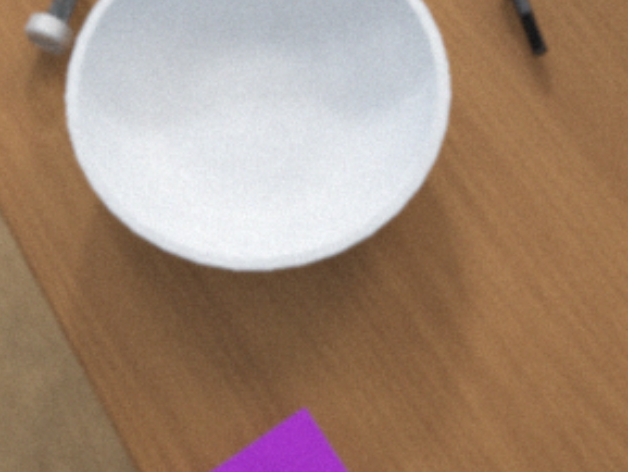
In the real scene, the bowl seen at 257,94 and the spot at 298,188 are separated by 3.4 cm, point to point.
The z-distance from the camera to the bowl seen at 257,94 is 25.2 cm.
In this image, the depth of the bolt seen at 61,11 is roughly 25.1 cm.
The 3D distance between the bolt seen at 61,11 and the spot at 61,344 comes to 96.0 cm.
